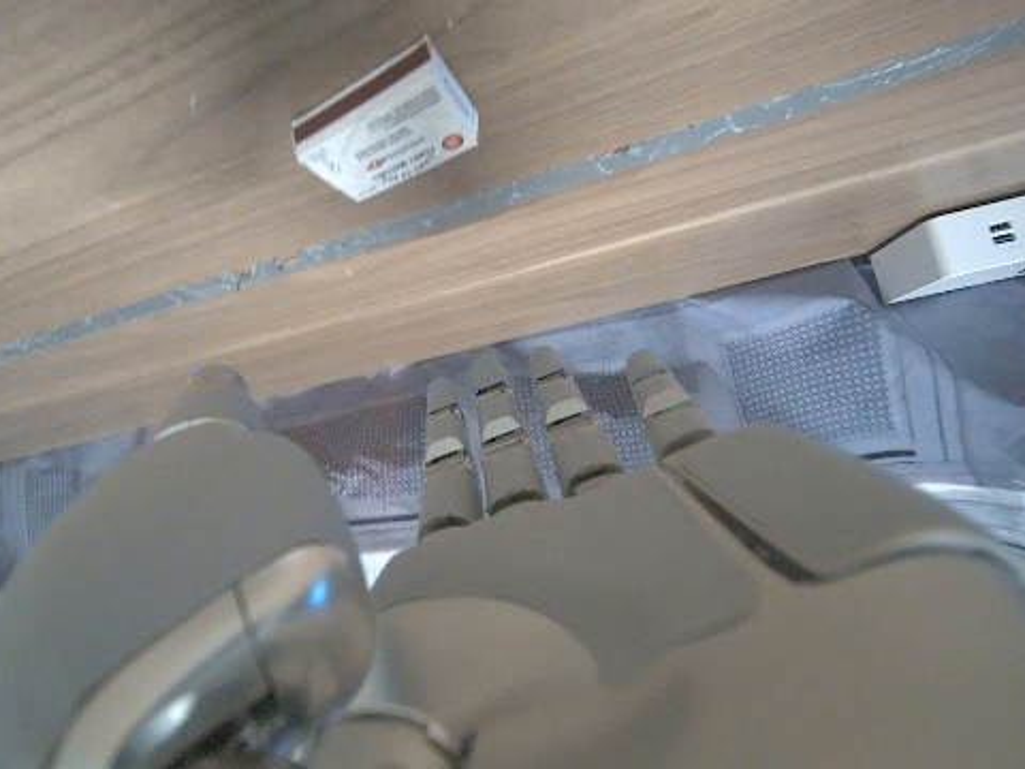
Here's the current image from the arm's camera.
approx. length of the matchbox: 57 mm
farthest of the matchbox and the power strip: the power strip
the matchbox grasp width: 37 mm
